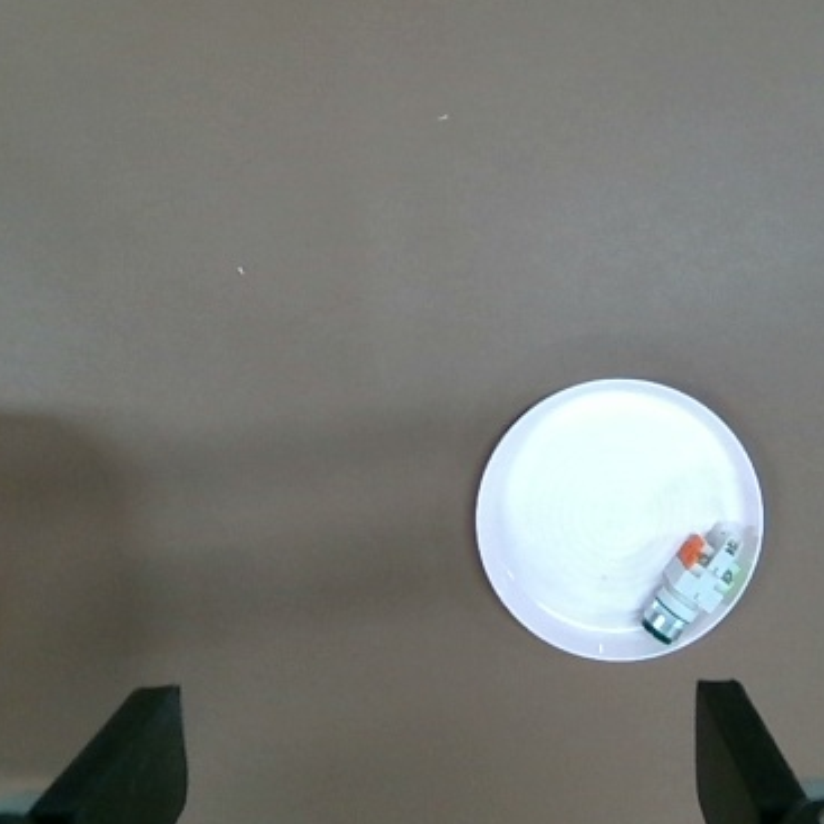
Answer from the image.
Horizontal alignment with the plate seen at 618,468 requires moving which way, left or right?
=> Easy: right.
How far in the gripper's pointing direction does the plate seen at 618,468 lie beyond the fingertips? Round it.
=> 40 cm.
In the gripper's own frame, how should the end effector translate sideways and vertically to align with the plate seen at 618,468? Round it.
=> Shift 9 cm to the right and 4 cm down.
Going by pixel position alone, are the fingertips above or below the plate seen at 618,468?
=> In the image, the fingertips are below the plate seen at 618,468.
